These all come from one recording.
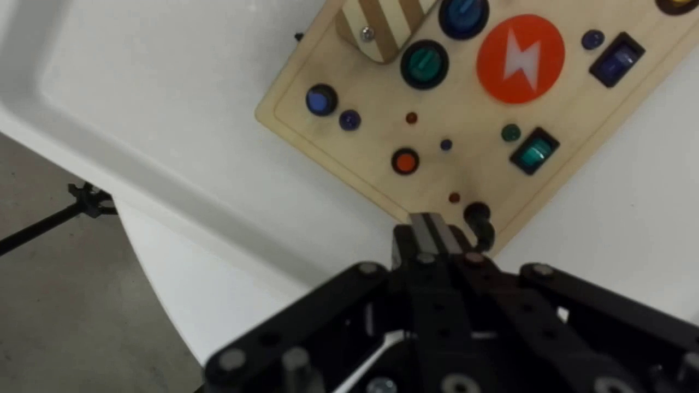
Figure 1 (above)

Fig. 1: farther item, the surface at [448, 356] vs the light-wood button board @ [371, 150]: light-wood button board @ [371, 150]
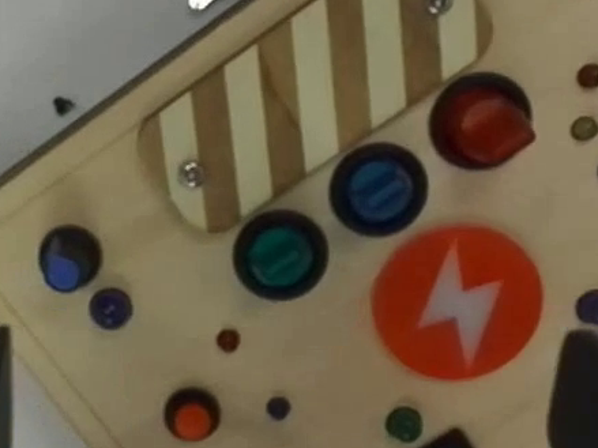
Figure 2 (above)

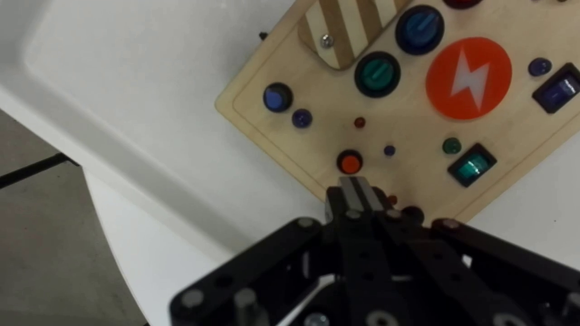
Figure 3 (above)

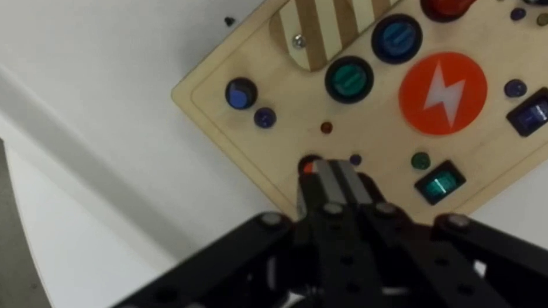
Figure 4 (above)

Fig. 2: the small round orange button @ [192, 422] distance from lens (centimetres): 25.2
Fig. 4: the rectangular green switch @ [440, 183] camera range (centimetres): 21.6
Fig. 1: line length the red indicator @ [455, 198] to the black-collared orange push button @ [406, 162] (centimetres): 3.3
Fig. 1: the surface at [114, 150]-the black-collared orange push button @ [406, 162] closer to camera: black-collared orange push button @ [406, 162]
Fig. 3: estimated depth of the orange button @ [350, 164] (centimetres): 17.7
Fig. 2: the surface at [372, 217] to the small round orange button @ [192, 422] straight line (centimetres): 6.8
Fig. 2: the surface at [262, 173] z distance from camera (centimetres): 24.1
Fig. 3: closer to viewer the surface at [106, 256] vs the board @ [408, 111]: board @ [408, 111]
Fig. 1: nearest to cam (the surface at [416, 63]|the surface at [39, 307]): surface at [416, 63]
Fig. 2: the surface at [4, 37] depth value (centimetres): 25.9
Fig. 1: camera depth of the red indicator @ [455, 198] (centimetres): 20.8
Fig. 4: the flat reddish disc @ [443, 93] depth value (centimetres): 20.4
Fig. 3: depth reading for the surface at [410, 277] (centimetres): 10.1
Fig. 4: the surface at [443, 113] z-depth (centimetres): 20.7
